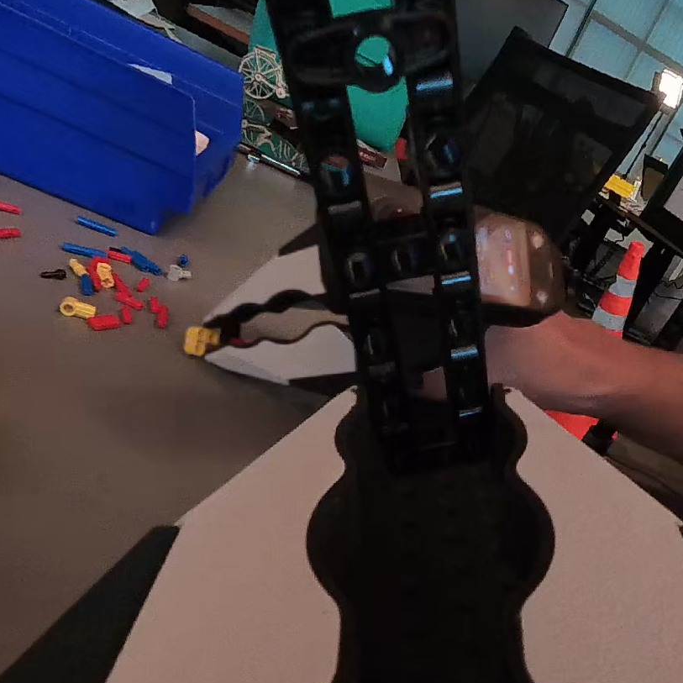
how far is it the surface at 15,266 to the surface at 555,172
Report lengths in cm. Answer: Close to 109.2 centimeters.
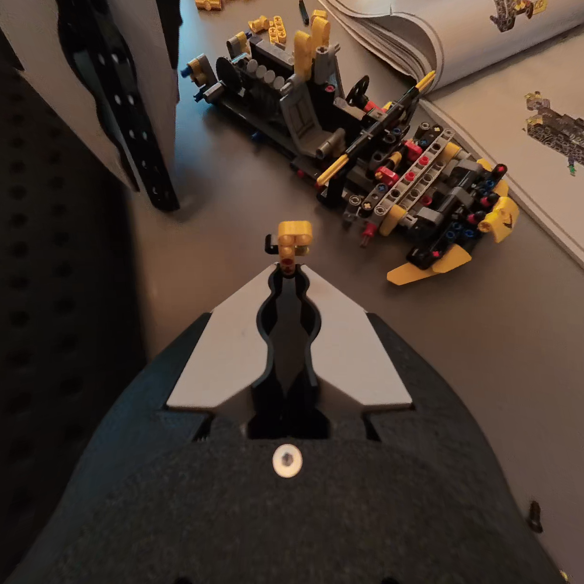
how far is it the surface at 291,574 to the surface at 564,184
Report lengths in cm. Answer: Close to 27.3 centimeters.
